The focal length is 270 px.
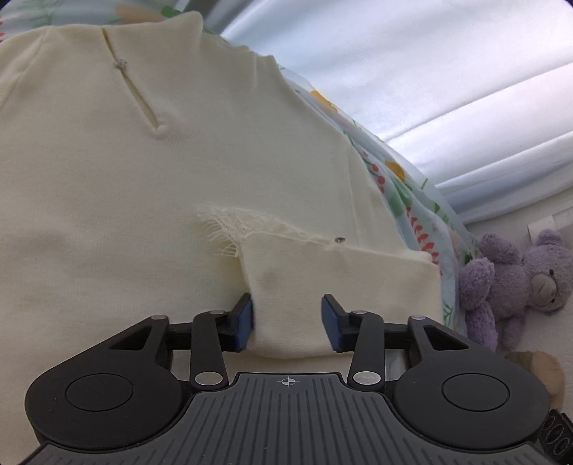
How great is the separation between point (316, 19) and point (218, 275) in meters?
0.314

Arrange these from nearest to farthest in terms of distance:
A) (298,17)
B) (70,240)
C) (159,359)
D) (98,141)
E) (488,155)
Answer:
(159,359), (70,240), (98,141), (298,17), (488,155)

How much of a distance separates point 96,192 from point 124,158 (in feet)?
0.092

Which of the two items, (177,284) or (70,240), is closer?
(70,240)

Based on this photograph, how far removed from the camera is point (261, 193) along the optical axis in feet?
0.651

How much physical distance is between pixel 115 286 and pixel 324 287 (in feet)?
0.436

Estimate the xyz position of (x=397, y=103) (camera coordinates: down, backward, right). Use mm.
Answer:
(-217, -372, 179)

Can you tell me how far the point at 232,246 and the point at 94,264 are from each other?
0.084 meters

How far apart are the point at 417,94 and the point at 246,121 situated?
30.2 cm

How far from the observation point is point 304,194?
0.228 m

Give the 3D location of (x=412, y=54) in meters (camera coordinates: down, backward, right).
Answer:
(-0.252, -0.278, 0.172)

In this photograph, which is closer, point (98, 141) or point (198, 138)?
point (98, 141)

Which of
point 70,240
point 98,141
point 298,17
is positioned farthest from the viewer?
point 298,17

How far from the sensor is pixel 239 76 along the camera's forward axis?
0.702ft

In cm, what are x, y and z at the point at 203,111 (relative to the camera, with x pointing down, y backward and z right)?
(-9.6, -18.3, -6.5)

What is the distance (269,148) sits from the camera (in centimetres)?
21.7

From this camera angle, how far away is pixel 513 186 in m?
0.505

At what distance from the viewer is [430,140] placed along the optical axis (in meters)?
0.426

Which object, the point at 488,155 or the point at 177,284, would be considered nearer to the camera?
the point at 177,284

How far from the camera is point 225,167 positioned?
0.183m

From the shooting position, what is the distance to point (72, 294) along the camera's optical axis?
9.9 cm

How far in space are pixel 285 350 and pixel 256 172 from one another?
129mm

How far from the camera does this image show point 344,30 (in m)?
0.261
